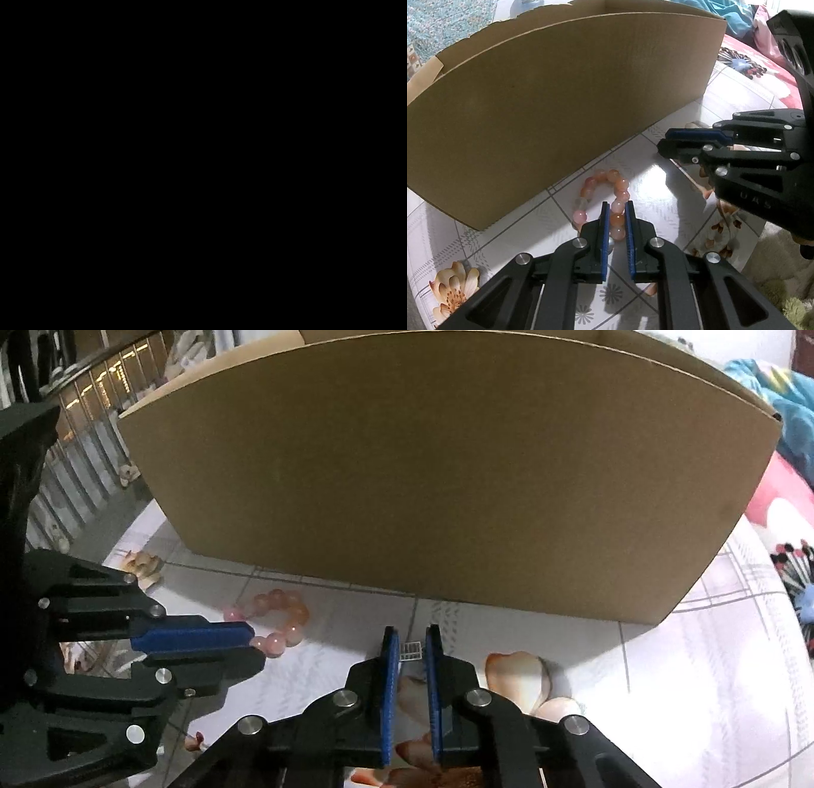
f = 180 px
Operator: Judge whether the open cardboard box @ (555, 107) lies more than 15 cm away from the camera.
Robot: nope
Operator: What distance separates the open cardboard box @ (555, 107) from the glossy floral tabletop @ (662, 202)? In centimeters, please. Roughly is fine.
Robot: 10
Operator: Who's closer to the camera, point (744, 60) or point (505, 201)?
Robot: point (505, 201)
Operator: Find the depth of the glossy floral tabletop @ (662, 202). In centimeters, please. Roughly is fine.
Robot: 13
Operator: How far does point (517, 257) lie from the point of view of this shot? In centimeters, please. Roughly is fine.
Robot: 6
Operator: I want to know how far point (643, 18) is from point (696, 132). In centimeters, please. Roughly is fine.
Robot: 9
